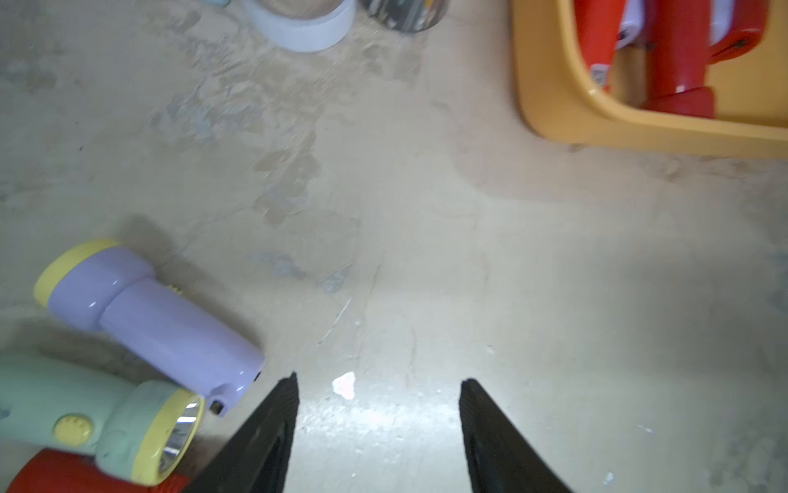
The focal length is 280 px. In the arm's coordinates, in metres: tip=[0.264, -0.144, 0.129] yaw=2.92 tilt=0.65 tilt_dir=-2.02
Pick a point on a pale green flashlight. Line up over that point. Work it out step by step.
Pale green flashlight: pixel (85, 418)
Where the gripper would land: (357, 338)
Offset right in the image ~ -0.144 m
Offset up in the image ~ -0.028 m
Image right, in the arm's axes = (cos(yaw), sin(yaw)) = (cos(2.92), sin(2.92)) = (-0.976, 0.220)
Image up, in the arm's axes = (-sin(yaw), cos(yaw)) = (-0.220, -0.976)
Move = offset right * image right + offset up * image up = -0.144 * (-0.976, 0.220) + (-0.028) * (-0.220, -0.976) = (0.147, -0.004) m
Goal = tip + move = (0.264, -0.144) + (0.147, -0.004) = (0.411, -0.148) m
Length of the move = sqrt(0.147**2 + (-0.004)**2) = 0.147 m
Lined up before the move (within 0.02 m)? 0.147 >= 0.02, so no
